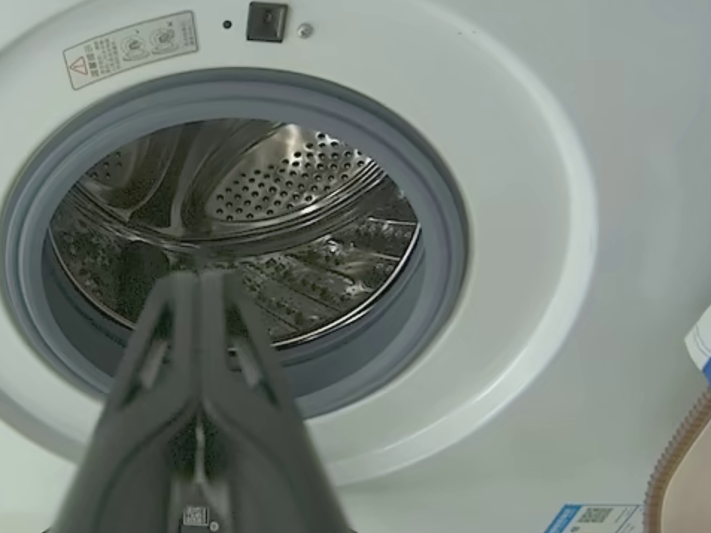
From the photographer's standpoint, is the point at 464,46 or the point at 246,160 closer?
the point at 464,46

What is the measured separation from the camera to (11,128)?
1.399ft

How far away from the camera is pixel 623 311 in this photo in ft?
1.924

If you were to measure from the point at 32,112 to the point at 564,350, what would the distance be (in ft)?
1.386

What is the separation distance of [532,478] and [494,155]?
0.344 m

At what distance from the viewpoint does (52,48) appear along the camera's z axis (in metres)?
0.399

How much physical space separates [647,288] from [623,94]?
164mm

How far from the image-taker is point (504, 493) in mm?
726

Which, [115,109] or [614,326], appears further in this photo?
[614,326]

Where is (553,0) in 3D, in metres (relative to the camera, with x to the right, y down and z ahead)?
(0.101, -0.141, 0.420)

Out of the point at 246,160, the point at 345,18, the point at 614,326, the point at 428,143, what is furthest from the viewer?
the point at 246,160

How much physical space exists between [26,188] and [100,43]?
11.5cm

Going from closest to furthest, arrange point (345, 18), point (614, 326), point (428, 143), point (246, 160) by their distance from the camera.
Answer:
point (345, 18), point (428, 143), point (614, 326), point (246, 160)

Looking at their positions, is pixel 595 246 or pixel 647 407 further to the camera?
pixel 647 407

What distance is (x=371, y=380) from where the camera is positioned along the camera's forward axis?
0.633 m

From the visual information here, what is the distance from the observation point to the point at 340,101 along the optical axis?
1.501 ft

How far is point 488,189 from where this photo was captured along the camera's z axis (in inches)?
20.40

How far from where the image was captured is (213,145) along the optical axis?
0.845 m

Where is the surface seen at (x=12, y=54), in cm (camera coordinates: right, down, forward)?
(-19.5, -12.3, 39.4)

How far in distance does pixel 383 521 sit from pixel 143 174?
465mm

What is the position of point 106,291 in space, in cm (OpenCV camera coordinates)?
(-23.2, 2.3, 66.5)

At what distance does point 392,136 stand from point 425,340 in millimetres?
190

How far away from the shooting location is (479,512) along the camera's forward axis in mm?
745
